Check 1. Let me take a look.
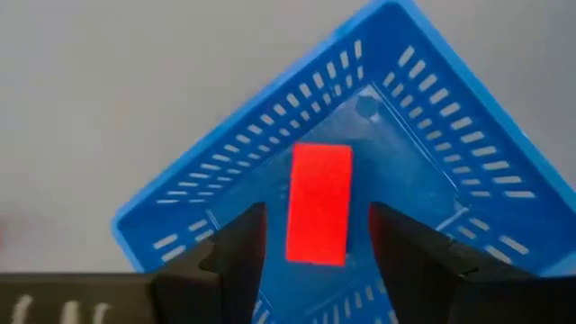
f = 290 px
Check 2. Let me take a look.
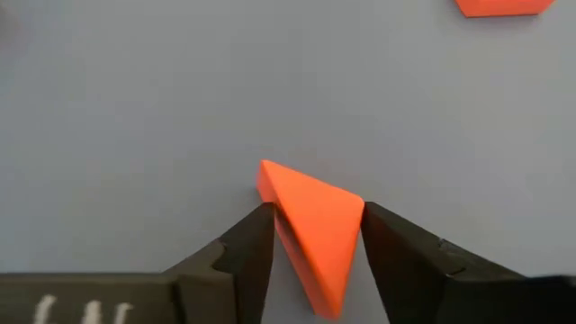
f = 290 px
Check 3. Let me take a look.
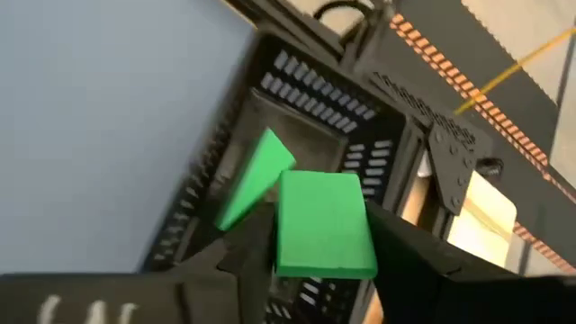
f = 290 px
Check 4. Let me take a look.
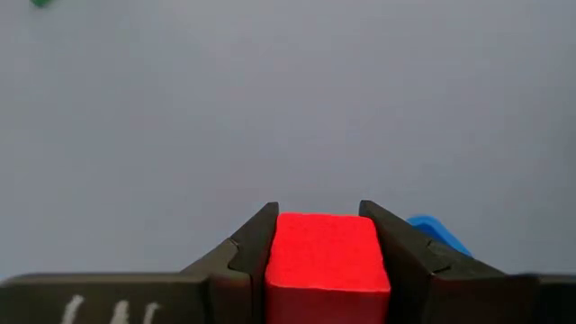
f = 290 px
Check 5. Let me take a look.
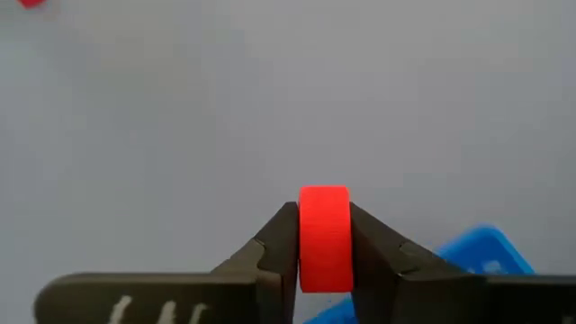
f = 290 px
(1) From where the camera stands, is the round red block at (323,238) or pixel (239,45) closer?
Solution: The round red block at (323,238)
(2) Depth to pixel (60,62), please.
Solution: Around 13.9 inches
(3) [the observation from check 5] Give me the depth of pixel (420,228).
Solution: Around 9.0 inches
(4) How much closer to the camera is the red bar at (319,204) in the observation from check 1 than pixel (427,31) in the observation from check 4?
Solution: 4.6 inches
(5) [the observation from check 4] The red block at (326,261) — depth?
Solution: Around 2.8 inches
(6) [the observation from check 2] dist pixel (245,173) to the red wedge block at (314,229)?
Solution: Around 1.8 inches
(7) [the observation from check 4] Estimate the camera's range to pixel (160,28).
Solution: Around 12.4 inches
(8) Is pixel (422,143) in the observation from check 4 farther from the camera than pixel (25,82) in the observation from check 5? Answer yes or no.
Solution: No
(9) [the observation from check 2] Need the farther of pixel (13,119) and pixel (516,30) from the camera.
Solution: Pixel (516,30)
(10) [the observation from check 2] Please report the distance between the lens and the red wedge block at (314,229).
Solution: Around 3.7 inches
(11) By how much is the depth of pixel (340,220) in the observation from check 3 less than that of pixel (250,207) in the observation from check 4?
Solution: 5.3 inches
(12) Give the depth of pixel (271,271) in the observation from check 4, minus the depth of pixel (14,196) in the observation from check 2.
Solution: -1.7 inches
